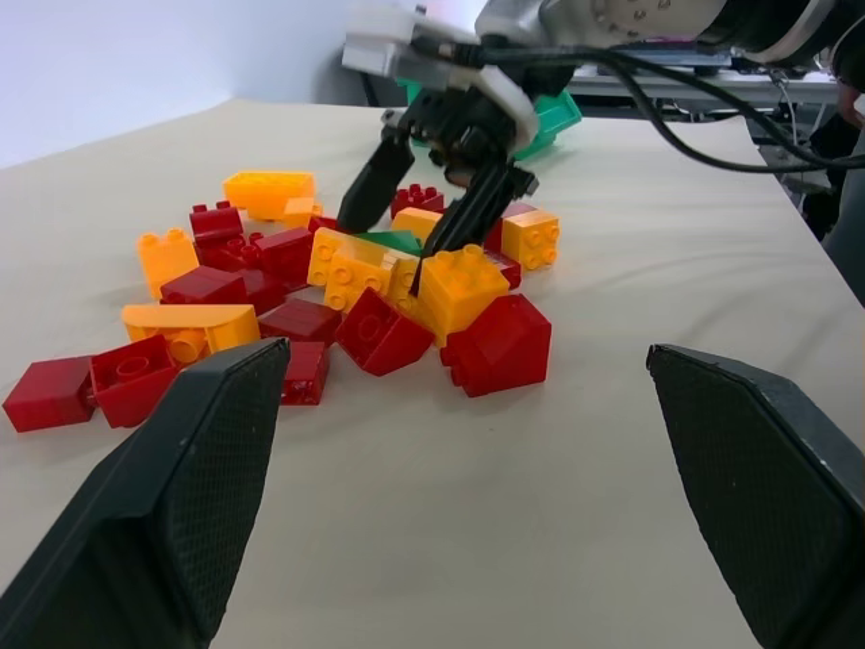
Q: In camera terms, the target is the yellow brick @ <530, 235>: what left/right, up/down and forward/back move should the green block @ <560, 114> make to get there? Roughly is fine.
A: 66 millimeters to the left, 154 millimeters down and 194 millimeters back.
Q: Do you think the yellow brick @ <530, 235> is narrow enough for the gripper fingers if they open to 14 millimeters? Yes or no?
A: No.
